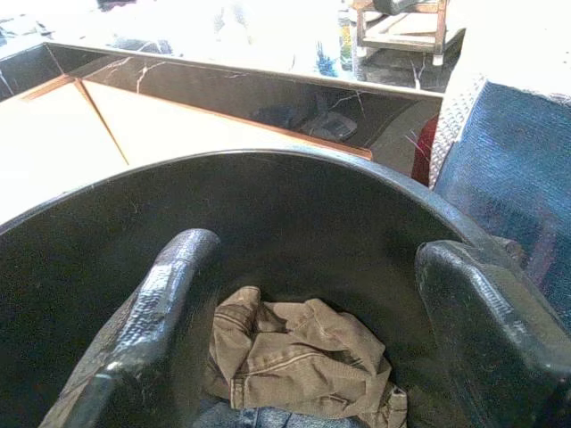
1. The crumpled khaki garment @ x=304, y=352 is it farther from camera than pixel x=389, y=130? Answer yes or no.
No.
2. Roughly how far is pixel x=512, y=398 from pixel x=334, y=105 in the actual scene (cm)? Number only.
45.6
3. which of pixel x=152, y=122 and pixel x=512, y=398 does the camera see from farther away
pixel x=152, y=122
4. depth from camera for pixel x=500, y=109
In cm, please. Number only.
27.0
